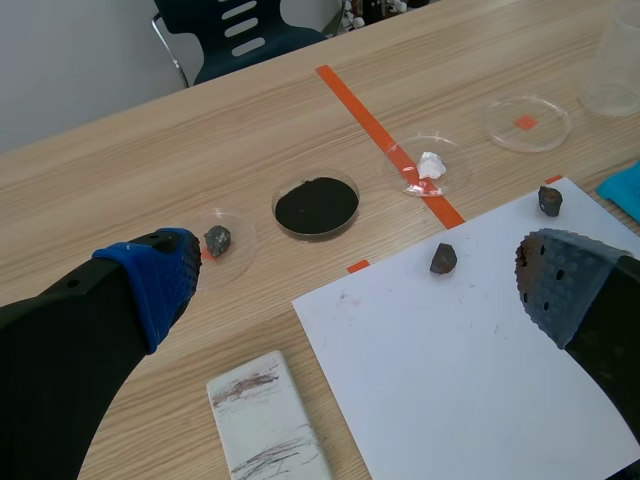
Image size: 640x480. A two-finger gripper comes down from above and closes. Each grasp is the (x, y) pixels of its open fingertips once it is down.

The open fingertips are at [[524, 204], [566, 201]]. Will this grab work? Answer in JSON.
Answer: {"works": true}

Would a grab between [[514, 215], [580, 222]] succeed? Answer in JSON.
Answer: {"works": false, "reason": "slips"}

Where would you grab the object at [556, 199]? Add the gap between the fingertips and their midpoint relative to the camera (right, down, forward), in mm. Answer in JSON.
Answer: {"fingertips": [[523, 196], [572, 214]], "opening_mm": 45, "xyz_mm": [209, -39, 366]}

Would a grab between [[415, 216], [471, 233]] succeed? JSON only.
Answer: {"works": false, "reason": "misses"}

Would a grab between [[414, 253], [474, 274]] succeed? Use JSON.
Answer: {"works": true}

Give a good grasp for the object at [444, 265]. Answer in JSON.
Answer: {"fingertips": [[422, 255], [466, 271]]}

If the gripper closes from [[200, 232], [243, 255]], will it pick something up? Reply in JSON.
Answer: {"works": true}

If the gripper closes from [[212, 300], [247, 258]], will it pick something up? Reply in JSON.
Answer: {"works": false, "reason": "misses"}

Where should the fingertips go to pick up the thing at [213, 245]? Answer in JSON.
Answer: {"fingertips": [[202, 263], [235, 226]]}

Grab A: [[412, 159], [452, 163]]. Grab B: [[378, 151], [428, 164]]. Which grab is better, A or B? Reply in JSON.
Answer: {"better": "A", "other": "finger_hits_object"}

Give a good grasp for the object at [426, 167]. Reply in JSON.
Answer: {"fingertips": [[407, 167], [455, 171]]}

